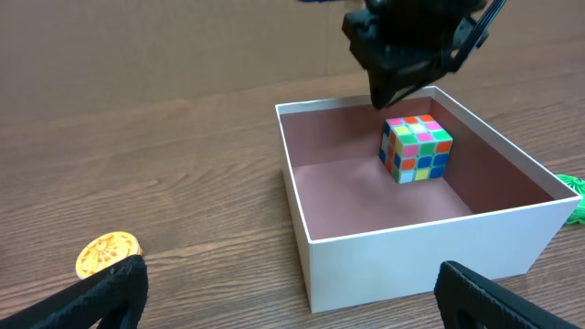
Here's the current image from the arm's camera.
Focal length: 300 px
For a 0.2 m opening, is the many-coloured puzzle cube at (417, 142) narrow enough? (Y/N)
Y.
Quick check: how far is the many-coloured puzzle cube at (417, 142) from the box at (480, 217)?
Around 14.1 cm.
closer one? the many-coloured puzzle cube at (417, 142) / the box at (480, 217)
The box, it seems.
